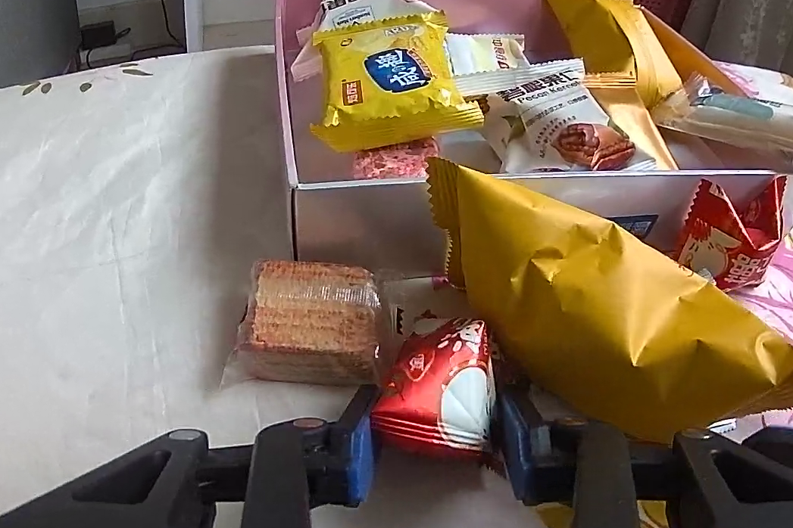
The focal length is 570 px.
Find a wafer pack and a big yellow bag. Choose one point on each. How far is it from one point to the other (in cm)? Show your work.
Wafer pack: at (311, 321), depth: about 16.6 cm
Big yellow bag: at (602, 312), depth: about 13.8 cm
Gap in the image plane: about 7.9 cm
Depth gap = 16.6 - 13.8 = 2.8 cm
Distance = sqrt(gap in the image plane^2 + depth gap^2) = sqrt(7.9^2 + 2.8^2) = 8.4 cm
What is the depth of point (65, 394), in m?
0.15
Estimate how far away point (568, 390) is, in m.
0.15
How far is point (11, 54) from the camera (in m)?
0.53
